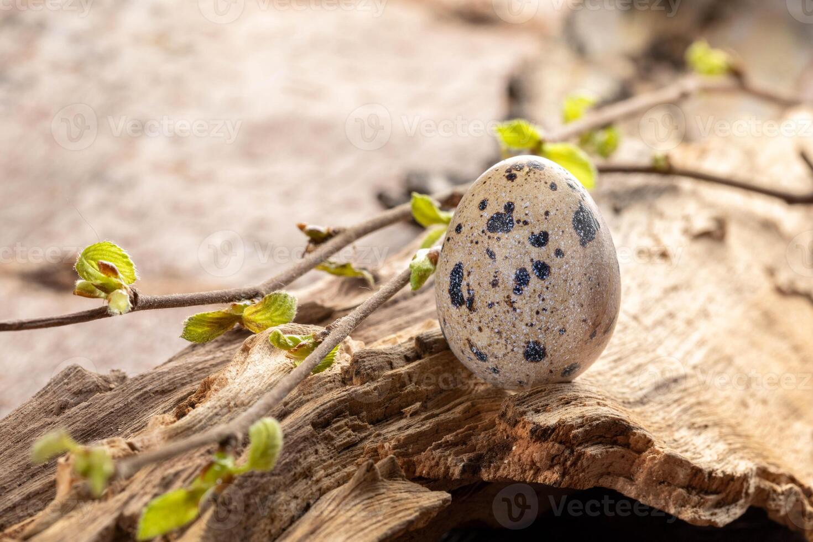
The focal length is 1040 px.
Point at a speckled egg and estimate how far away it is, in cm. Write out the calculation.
Location: (527, 276)
Edge pixels: (527, 156), (527, 385)
Size in the image = 385 − 156 = 229 px
Actual size ≈ 3.3 cm
Depth = focal length × actual size / size in the image = 1040 × 3.3 / 229 = 15.0 cm
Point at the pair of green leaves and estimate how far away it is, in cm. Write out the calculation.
Location: (241, 316)
Edge pixels: (181, 334), (296, 304)
Size in the image = √((296 − 181)² + (334 − 304)²) = 119 px
Actual size ≈ 1.8 cm
Depth = focal length × actual size / size in the image = 1040 × 1.8 / 119 = 15.7 cm
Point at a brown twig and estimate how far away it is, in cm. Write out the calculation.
Location: (275, 392)
Edge pixels: (119, 475), (436, 249)
Size in the image = √((436 − 119)² + (475 − 249)²) = 389 px
Actual size ≈ 4.9 cm
Depth = focal length × actual size / size in the image = 1040 × 4.9 / 389 = 13.1 cm
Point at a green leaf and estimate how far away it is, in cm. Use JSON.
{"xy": [302, 349], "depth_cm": 14.6}
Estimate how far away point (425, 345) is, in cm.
16.5
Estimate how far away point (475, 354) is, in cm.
15.5
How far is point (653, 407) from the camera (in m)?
0.17
